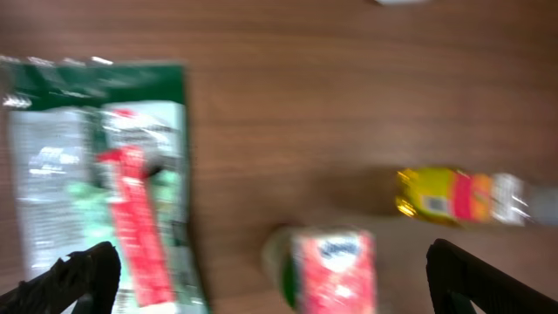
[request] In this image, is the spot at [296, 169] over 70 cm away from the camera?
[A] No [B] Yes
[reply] A
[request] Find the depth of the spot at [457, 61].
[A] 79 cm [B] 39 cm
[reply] B
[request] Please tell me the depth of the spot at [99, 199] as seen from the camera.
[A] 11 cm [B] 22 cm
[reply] B
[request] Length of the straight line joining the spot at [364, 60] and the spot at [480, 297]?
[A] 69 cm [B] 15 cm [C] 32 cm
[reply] C
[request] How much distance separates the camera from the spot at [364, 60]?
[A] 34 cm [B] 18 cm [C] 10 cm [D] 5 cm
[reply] A
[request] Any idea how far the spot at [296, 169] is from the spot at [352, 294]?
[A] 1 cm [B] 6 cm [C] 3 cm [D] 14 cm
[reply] D
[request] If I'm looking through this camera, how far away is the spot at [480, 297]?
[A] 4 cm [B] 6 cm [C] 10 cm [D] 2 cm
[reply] B
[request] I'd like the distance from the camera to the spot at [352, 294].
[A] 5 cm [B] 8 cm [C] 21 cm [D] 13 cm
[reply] C
